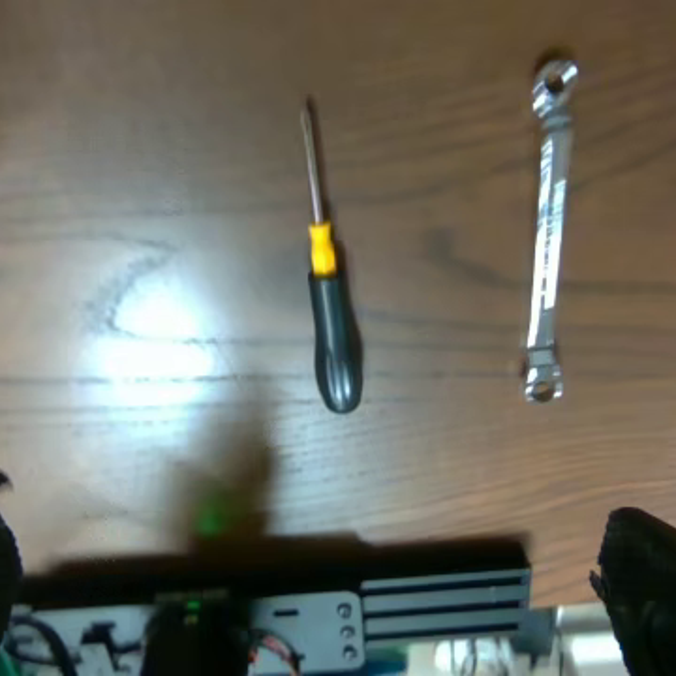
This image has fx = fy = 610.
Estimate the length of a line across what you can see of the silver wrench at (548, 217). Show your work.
Physical size ≈ 16.6 cm
Endpoints: (540, 403), (556, 61)
Apparent size = √((556 - 540)² + (403 - 61)²) = 342 px
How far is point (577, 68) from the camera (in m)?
0.257
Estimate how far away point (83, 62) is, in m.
0.256
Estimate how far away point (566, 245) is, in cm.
29.1
